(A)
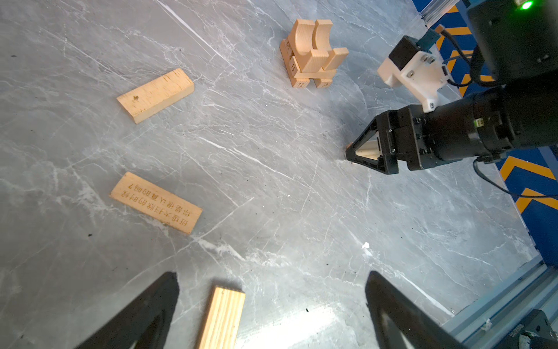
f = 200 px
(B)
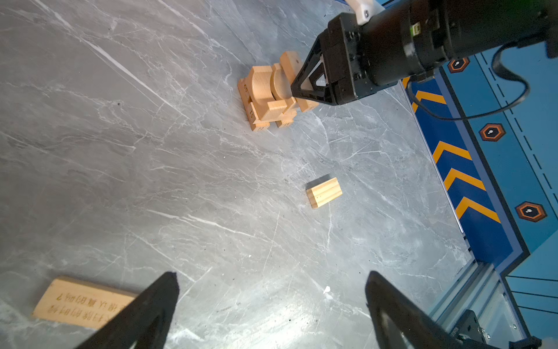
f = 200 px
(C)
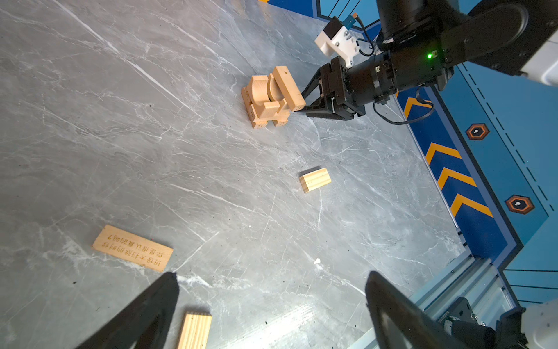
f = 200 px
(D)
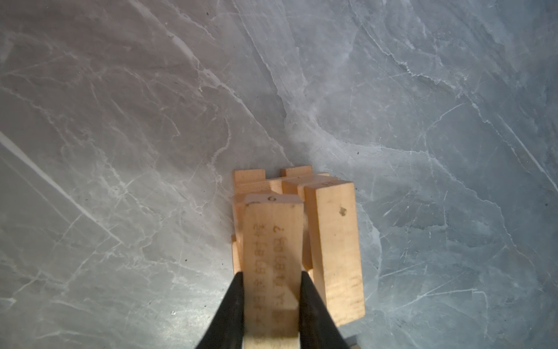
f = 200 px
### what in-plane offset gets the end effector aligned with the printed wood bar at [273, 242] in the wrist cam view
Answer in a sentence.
You point straight at the printed wood bar at [273, 242] after moving 0.1 centimetres to the right and 2.8 centimetres up.

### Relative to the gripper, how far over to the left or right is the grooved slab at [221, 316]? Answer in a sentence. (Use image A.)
To line the gripper up with the grooved slab at [221, 316], it needs to move 4.3 centimetres to the left.

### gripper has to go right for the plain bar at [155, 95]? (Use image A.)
no

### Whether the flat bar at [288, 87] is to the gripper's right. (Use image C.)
yes

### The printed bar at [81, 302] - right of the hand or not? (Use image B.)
no

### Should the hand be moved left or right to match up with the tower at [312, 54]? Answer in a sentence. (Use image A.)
Horizontally, the tower at [312, 54] is offset from the gripper to the right.

